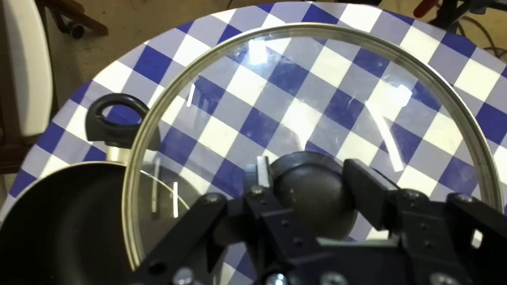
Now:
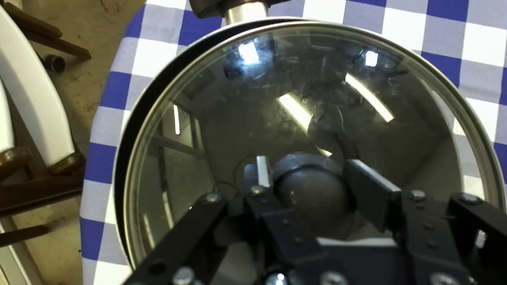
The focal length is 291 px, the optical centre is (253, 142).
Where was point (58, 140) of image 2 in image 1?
[37, 118]
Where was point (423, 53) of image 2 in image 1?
hidden
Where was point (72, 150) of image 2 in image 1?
[46, 129]
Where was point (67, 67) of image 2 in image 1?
[84, 36]
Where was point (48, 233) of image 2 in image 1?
hidden
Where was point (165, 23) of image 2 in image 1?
hidden
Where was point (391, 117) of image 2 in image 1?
hidden
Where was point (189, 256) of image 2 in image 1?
on the gripper
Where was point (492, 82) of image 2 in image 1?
hidden
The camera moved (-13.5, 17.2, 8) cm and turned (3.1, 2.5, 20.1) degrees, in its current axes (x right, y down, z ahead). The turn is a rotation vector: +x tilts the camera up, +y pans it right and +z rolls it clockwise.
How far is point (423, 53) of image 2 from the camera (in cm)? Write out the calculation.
In image 1: hidden, so can't triangulate
Depth: about 31.3 cm
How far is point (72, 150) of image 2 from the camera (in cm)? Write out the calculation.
In image 1: (46, 129)
Lens distortion: small
Corrected for the turn = (46, 129) rotated by (-3.1, -2.5, -20.1) degrees = (37, 221)
Shift in y = 221 - 150 = 71 px
Pixels from centre = 221 - 142 = 79 px
Depth = (focal length * move down - pixels from centre * move ahead) / shift = (291 * 17.2 - 79 * 8) / 71 = (5005.2 - 632) / 71 = 4373.2 / 71 = 61.6 cm
